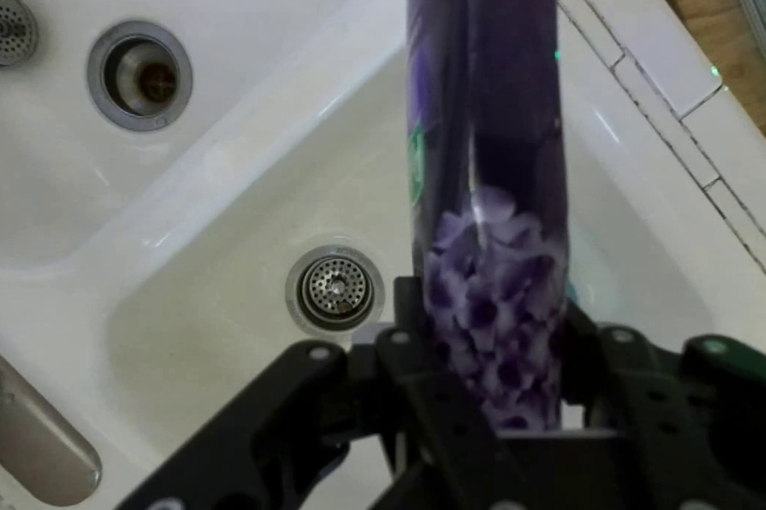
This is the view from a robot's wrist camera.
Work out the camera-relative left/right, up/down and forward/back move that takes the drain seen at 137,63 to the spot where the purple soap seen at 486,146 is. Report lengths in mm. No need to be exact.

right: 287 mm; down: 176 mm; back: 462 mm

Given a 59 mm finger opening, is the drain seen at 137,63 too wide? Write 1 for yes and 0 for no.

1

